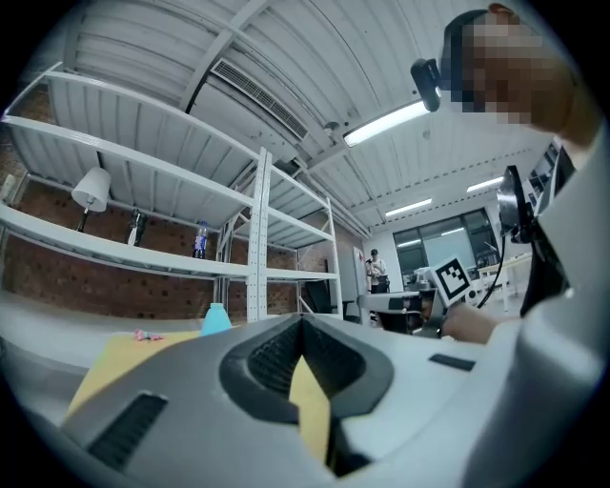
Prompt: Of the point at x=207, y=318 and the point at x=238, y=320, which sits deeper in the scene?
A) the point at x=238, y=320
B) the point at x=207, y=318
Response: A

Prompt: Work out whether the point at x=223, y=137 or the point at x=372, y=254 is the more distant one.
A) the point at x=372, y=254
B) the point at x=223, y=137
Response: A

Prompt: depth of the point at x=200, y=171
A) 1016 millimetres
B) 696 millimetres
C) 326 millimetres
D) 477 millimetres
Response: A

